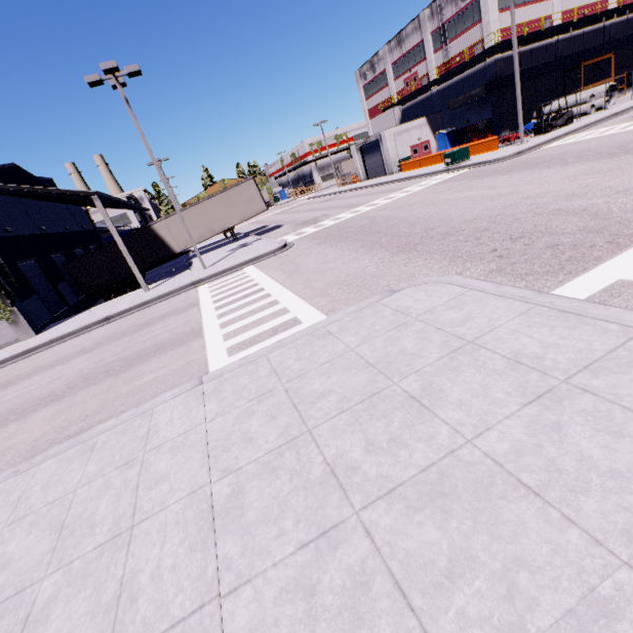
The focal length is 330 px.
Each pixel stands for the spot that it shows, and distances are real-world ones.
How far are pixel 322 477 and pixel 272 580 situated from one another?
3.09 feet

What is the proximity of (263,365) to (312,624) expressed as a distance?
3.95m

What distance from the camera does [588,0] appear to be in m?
33.5

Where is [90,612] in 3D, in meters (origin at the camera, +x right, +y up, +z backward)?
(-1.92, -2.52, -2.79)

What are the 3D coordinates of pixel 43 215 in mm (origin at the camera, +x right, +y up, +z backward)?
(-20601, 7610, -24781)

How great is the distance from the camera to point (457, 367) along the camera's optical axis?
4134 millimetres

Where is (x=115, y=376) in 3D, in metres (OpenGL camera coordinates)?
(-5.27, -1.56, -8.60)

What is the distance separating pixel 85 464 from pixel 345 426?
13.1 feet

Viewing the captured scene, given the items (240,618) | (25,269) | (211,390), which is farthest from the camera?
(25,269)

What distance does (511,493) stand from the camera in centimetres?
258

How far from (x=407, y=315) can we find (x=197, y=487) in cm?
414

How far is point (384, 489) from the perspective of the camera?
2956 millimetres

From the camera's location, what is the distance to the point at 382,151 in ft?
131

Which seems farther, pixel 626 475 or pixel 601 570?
pixel 626 475

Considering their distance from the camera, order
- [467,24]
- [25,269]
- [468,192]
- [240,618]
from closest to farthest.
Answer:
[240,618] → [468,192] → [25,269] → [467,24]

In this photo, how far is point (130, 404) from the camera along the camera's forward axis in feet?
22.2

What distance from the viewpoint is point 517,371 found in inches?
147

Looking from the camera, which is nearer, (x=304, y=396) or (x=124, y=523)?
(x=124, y=523)

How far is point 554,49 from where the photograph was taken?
3349 centimetres

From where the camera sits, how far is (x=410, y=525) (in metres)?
2.60

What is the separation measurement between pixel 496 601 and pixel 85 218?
142 feet

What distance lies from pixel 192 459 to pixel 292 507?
1.74m

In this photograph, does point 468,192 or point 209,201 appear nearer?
point 468,192
